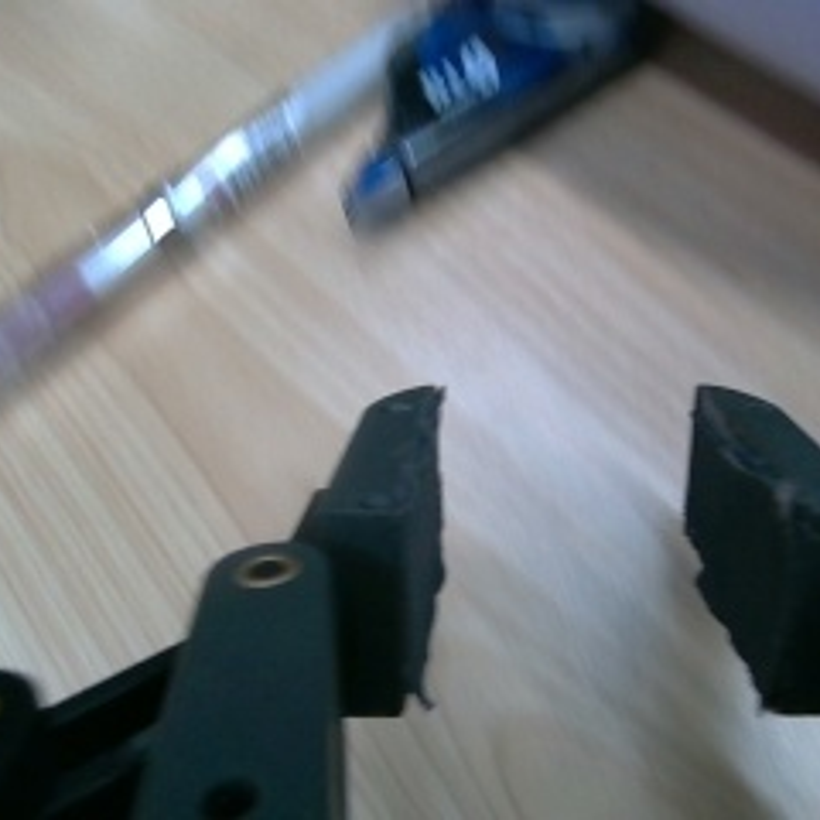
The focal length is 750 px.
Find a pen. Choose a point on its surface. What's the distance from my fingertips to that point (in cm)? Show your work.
Where the fingertips would meet: at (565, 452), depth ≈ 11.2 cm
Pen: at (199, 196), depth ≈ 15.0 cm
Forward = object depth − fingertip depth = 15.0 − 11.2 = 3.8 cm
Right of the fingertips ≈ -7.1 cm
Down from the fingertips ≈ -5.0 cm
Distance = √(forward² + right² + down²) = √(3.8² + (-7.1)² + (-5.0)²) = 9.5 cm
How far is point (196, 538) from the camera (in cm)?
12.3
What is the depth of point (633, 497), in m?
0.121
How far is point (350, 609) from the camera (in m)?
0.072
